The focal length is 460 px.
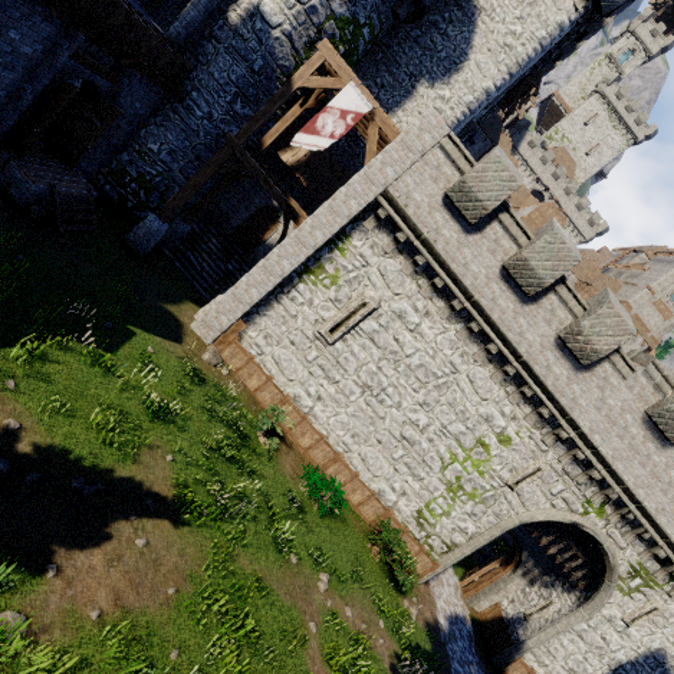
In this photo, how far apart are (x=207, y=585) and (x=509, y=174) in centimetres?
1370

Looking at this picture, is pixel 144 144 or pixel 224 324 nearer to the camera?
pixel 224 324

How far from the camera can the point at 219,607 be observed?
9290 mm

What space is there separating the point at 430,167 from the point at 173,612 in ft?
44.9

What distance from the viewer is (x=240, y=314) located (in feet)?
53.0

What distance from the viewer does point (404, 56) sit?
20011 mm

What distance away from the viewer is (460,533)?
18.2m

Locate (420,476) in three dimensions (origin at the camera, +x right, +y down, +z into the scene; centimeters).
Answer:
(312, 533, 1777)

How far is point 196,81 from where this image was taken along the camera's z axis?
1684cm

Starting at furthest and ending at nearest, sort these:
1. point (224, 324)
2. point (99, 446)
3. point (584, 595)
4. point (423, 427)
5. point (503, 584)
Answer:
point (503, 584), point (584, 595), point (423, 427), point (224, 324), point (99, 446)

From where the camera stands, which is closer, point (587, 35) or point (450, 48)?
point (450, 48)

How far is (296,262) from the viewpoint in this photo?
15.7m

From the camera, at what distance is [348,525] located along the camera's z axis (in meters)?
16.7

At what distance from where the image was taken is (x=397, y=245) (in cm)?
1573

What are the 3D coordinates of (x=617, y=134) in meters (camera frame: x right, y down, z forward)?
(43.76, -31.83, 75.32)

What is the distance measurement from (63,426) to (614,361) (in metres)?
16.2

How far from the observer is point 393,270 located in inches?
633

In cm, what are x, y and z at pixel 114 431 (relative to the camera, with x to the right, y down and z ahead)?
(-489, 208, 976)

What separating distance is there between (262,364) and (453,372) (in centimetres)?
697

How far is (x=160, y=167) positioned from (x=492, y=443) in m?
16.7

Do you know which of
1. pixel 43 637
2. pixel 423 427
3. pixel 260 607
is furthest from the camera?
pixel 423 427

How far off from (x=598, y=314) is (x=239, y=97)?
1491 cm

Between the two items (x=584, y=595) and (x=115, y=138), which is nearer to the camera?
(x=115, y=138)
